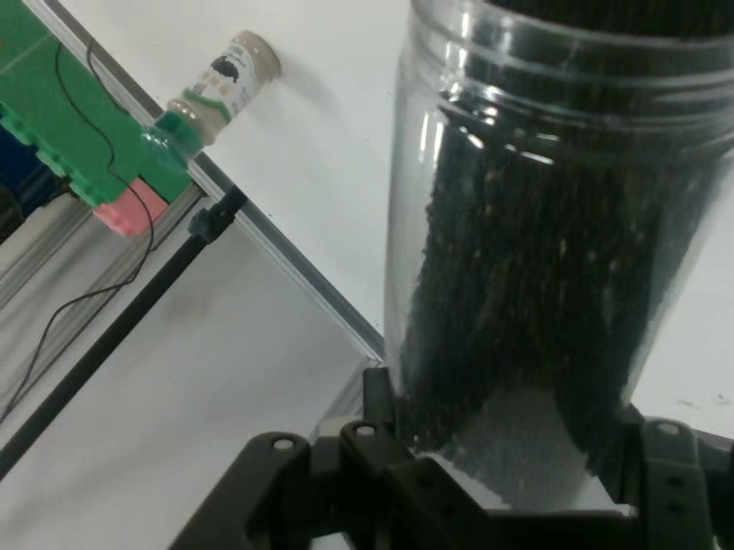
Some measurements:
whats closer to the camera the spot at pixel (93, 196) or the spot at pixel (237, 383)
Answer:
the spot at pixel (237, 383)
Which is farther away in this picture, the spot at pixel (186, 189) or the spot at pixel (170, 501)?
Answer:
the spot at pixel (186, 189)
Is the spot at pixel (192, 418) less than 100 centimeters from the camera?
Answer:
no
